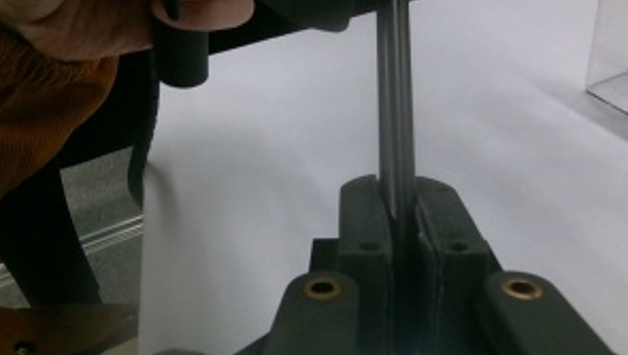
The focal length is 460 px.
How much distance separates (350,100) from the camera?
0.37 meters

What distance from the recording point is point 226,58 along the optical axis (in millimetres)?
491

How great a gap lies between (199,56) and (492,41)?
27.2cm

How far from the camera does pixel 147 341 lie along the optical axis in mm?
229

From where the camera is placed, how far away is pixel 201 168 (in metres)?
0.34

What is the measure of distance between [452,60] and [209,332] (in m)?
0.29

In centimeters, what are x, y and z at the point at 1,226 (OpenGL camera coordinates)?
(-27.7, -4.4, -43.4)

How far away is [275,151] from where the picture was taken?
0.34 meters

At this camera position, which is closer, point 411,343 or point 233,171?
point 411,343

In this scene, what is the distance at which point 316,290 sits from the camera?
0.07 m

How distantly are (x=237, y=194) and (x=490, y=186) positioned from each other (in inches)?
6.21

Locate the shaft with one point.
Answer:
[394,92]

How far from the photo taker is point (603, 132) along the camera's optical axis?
10.75 inches

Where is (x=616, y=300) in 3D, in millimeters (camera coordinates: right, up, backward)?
(131, -53, -188)

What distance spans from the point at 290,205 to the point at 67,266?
31.6cm

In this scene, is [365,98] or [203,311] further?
[365,98]

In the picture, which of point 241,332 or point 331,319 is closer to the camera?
point 331,319

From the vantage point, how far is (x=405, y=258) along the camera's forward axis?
8.9cm
